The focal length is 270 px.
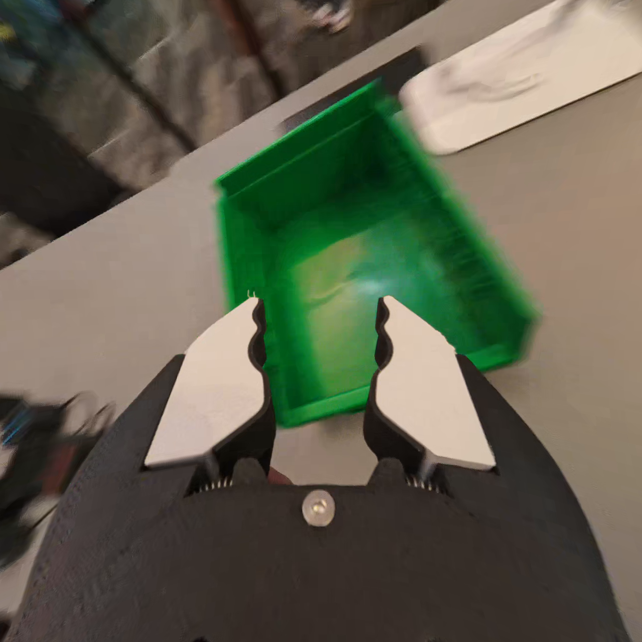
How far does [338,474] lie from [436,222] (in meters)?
0.257

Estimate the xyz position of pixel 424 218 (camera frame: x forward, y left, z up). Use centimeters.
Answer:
(28.0, -10.8, 10.7)

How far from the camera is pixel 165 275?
47.9cm

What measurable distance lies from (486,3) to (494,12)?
1.13 inches

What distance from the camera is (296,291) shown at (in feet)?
1.155

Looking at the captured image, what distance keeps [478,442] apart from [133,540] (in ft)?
0.235

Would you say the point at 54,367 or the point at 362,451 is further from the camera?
the point at 54,367

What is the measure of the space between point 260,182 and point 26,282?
785mm

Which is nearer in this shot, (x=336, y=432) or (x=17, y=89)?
(x=336, y=432)

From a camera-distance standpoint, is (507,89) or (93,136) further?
(93,136)

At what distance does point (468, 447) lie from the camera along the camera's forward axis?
0.206 ft

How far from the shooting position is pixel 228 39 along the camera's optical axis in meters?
2.316

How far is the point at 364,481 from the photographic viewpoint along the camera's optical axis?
0.253 metres

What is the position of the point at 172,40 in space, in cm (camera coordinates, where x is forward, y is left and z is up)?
(283.2, 156.6, 294.8)

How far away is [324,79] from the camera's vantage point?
1.571ft

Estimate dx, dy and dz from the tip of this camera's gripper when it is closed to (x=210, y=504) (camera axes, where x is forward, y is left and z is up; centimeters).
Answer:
(-9.4, 2.1, -4.4)

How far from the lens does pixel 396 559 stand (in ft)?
0.141

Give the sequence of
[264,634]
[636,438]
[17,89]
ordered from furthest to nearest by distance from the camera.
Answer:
[17,89] > [636,438] > [264,634]

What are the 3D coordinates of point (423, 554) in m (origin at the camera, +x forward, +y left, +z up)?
(0.043, -0.016, -0.038)

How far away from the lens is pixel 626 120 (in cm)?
26.8

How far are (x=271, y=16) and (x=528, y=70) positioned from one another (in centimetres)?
291.2

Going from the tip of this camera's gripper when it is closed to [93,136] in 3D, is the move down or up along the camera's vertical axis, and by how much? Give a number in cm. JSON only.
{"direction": "up", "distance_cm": 189.1}

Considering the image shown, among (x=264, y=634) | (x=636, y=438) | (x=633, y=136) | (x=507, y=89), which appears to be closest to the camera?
(x=264, y=634)

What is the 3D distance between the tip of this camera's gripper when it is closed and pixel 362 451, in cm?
18.5

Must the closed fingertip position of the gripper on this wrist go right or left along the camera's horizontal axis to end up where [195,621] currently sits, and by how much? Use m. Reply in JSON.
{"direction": "left", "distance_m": 0.018}

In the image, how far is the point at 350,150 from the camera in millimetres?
327

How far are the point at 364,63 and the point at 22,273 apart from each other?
3.177 feet
